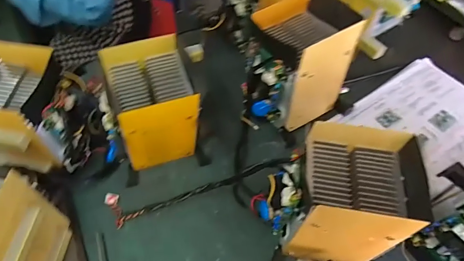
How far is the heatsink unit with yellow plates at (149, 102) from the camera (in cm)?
55.9
